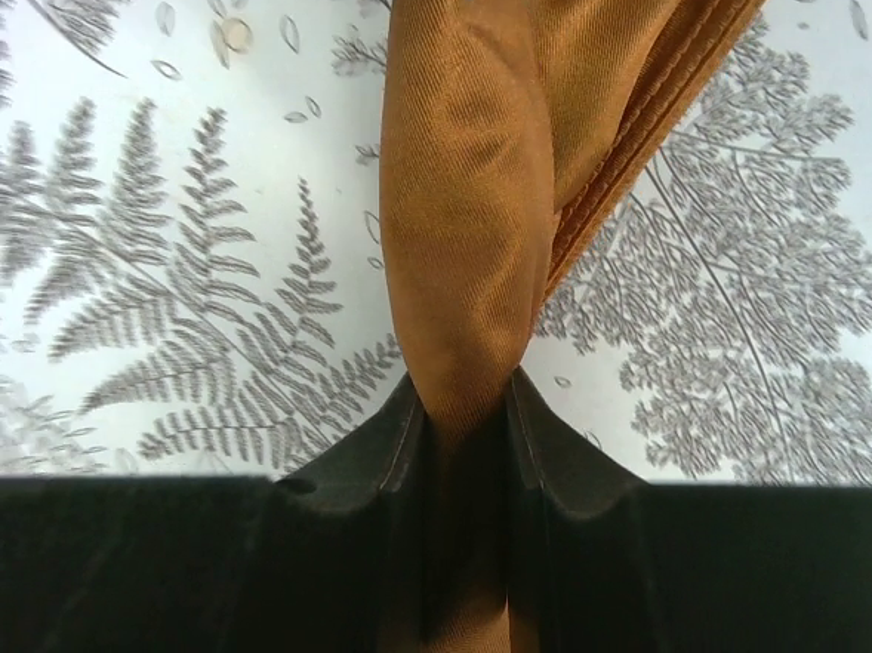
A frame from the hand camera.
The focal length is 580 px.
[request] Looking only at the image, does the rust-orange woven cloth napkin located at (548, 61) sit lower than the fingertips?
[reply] No.
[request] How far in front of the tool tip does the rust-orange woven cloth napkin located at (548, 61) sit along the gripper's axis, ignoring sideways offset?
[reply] 3.2 cm.
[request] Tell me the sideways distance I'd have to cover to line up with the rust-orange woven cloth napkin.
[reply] 1.6 cm right.
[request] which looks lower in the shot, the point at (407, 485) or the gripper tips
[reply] The point at (407, 485).
